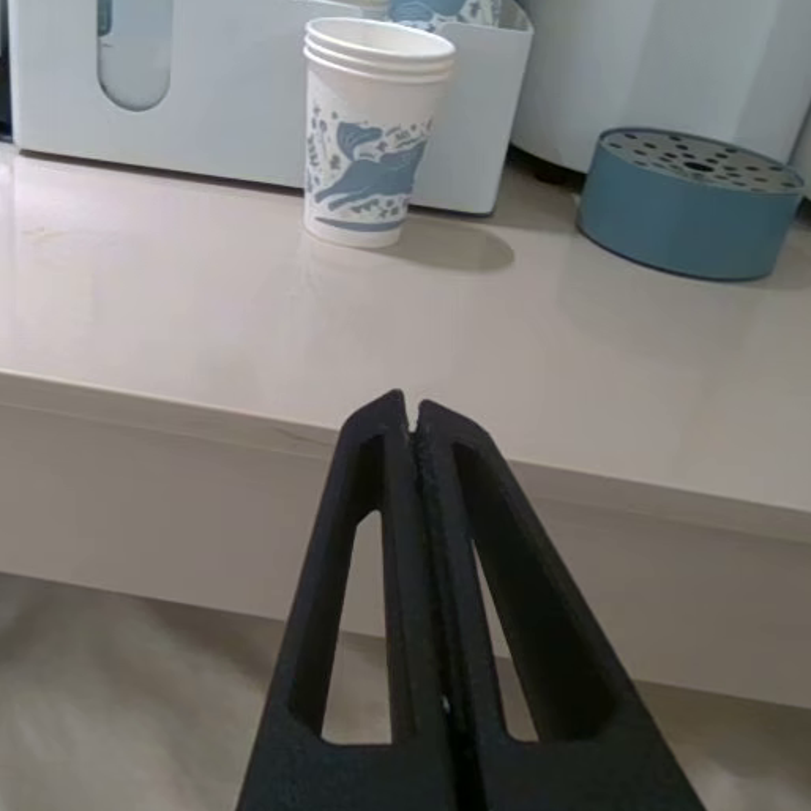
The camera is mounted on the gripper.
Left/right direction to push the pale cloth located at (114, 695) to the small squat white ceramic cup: right.
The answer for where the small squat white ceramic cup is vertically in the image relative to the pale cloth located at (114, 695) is up.
